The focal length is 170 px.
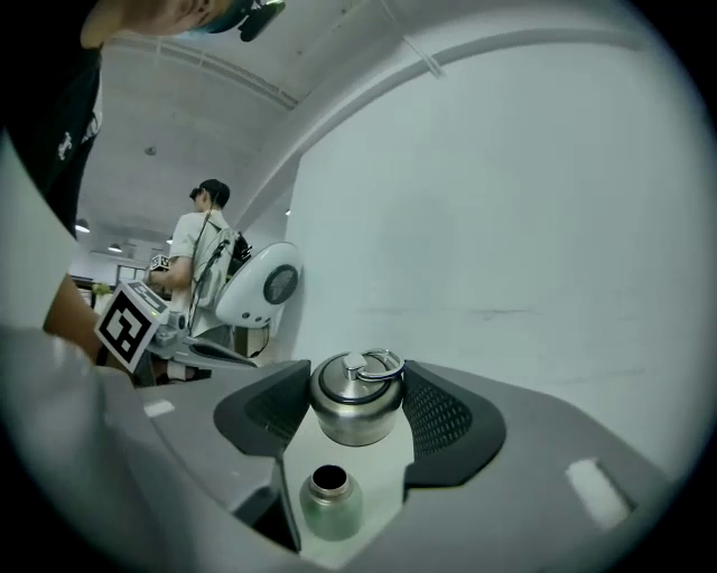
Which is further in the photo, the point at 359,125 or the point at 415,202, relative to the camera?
the point at 359,125

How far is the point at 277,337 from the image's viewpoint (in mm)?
855

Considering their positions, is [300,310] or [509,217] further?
[300,310]

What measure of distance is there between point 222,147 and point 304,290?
3.42 m

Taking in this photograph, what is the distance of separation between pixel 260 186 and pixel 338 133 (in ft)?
4.28

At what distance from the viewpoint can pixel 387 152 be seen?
0.53m

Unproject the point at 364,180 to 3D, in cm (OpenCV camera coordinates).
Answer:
(2.3, -37.9, 58.3)

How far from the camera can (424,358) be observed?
1.218ft

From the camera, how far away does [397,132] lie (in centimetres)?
50.9

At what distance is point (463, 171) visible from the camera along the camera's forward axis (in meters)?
0.35

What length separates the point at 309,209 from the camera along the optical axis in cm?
82.1

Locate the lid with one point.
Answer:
[338, 382]

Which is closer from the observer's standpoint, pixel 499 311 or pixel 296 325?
pixel 499 311

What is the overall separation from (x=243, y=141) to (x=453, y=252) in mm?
3521

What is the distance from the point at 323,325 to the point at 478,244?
1.812 ft

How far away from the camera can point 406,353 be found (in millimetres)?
402

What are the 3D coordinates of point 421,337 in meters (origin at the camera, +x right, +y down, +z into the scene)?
(0.153, 0.136, 0.384)

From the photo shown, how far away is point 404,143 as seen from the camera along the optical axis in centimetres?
48.2
